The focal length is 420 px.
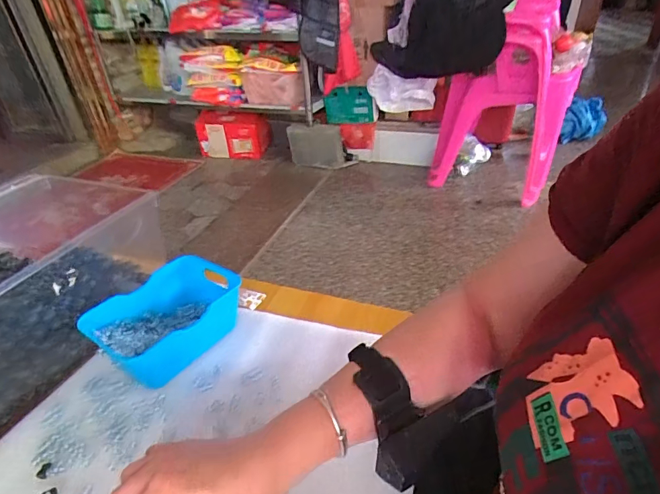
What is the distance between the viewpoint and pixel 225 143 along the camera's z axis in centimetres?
246.4

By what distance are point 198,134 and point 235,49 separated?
0.538 meters

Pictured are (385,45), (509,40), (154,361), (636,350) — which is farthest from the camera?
(385,45)

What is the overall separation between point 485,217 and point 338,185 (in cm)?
72.8

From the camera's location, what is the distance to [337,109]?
84.85 inches

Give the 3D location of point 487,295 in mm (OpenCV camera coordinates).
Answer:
(128, 39, 335)

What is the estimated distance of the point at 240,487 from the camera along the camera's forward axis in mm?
279

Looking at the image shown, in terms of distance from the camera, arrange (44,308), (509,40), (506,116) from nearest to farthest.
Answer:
1. (44,308)
2. (509,40)
3. (506,116)

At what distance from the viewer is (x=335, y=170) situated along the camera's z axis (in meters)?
2.197

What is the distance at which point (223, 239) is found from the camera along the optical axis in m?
1.636

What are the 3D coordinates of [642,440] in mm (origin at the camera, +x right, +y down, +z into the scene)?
(127, 78, 163)

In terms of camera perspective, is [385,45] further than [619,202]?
Yes

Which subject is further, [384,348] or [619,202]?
[384,348]

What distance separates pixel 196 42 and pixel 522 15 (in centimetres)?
178.2

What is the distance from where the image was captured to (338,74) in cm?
199.8

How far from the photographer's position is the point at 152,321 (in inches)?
19.33

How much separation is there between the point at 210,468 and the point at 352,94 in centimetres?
197.2

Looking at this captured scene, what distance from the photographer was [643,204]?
20.3 centimetres

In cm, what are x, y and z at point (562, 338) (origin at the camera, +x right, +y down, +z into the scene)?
(12.0, 4.7, 21.2)

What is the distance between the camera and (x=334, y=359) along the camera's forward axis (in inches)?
18.10

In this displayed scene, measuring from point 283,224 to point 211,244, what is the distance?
30.8 cm

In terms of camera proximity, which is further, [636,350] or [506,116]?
[506,116]

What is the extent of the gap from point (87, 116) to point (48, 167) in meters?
0.380
